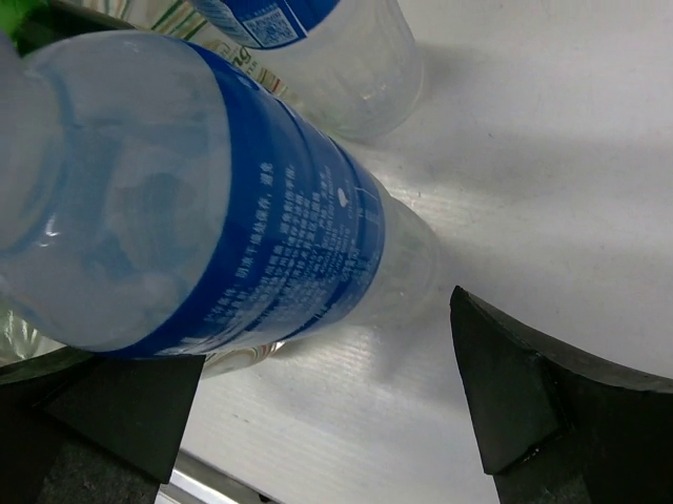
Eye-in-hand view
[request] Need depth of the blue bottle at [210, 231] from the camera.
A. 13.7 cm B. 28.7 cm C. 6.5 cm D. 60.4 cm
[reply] C.
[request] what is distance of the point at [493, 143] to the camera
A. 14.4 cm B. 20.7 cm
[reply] B.
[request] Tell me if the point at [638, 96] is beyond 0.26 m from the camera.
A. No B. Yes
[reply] A.
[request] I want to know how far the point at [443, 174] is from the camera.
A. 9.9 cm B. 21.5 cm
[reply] B.
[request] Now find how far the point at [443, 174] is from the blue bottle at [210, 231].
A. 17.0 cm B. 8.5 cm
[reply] A.
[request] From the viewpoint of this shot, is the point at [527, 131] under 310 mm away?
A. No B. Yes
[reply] B.
